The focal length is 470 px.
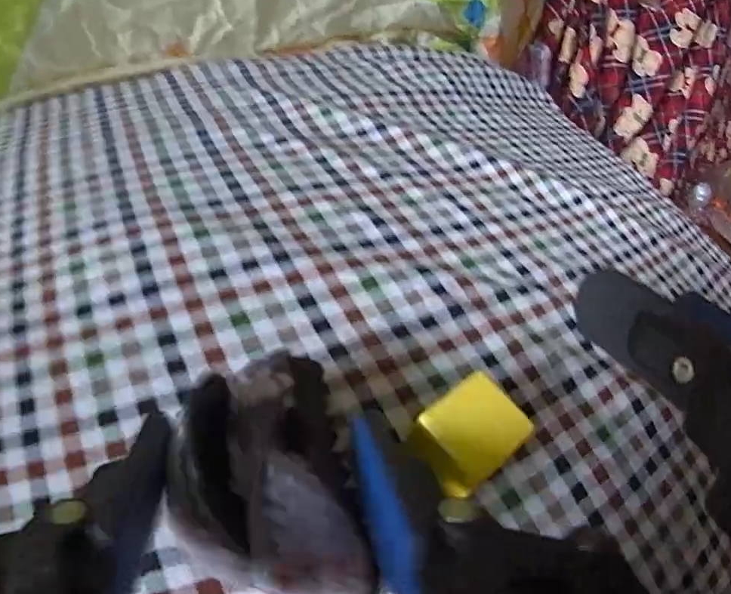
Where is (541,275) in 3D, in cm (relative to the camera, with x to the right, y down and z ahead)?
(8.9, -1.1, 22.0)

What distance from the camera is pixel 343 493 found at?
99 mm

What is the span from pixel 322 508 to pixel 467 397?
0.176 feet

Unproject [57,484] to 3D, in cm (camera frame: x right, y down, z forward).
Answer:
(-8.9, 5.7, 10.6)

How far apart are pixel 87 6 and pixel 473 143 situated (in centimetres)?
28.8

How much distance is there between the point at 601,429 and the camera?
16.3cm

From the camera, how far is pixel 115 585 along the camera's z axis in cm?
5.8

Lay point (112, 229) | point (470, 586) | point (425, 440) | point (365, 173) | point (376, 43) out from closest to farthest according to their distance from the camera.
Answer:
point (470, 586) → point (425, 440) → point (112, 229) → point (365, 173) → point (376, 43)

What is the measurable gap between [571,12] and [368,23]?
34.7 cm

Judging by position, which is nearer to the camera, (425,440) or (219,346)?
(425,440)

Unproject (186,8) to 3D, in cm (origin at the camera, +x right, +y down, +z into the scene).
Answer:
(-12.3, -22.4, 28.4)

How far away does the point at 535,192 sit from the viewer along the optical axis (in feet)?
0.906

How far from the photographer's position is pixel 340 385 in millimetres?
155

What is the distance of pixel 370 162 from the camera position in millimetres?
259

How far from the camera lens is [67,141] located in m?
0.229

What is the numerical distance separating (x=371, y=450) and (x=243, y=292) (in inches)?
3.76

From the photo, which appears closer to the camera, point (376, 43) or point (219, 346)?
point (219, 346)

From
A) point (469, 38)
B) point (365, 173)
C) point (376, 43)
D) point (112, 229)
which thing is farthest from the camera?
point (469, 38)

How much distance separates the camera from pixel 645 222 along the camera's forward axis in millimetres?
290

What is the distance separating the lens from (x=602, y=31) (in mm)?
502

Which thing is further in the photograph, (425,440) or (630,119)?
(630,119)

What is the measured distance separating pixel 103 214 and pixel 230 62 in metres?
0.203

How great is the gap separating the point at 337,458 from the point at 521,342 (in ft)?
0.352
